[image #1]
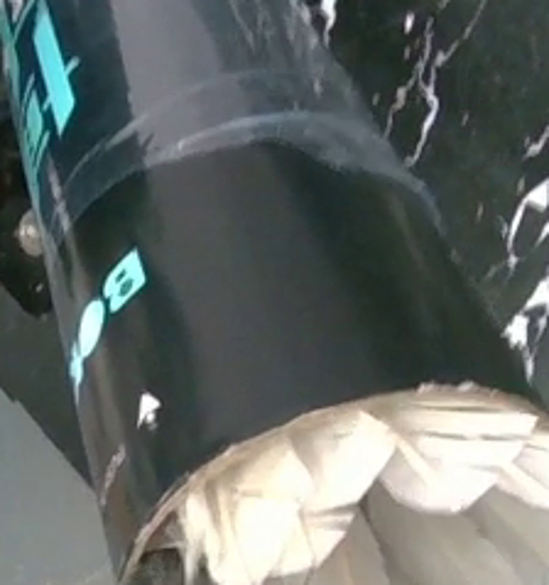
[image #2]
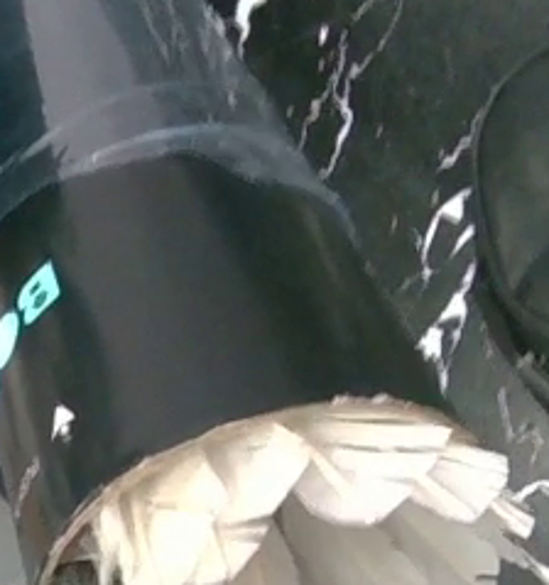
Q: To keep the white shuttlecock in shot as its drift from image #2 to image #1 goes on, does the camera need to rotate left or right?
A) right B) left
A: A)
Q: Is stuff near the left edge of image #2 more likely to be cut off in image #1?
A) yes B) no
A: B)
